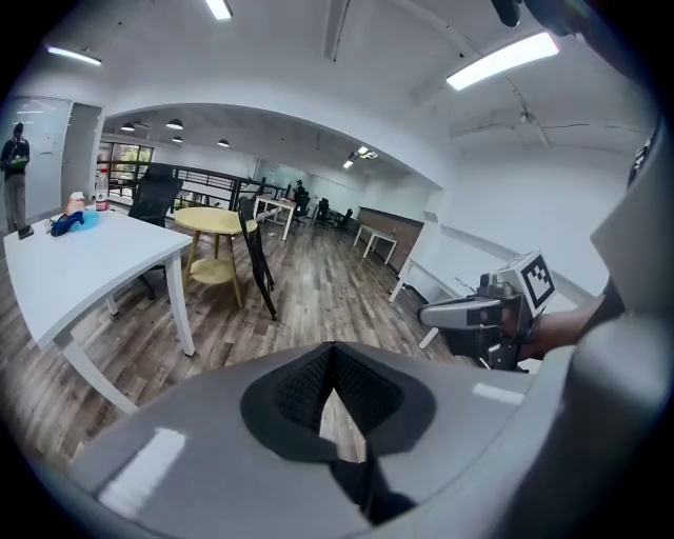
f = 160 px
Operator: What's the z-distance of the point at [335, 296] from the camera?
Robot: I'd estimate 199 cm.
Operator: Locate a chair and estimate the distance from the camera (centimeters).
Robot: [256, 258], 100 cm
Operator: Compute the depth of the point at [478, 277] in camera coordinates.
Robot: Its depth is about 184 cm.
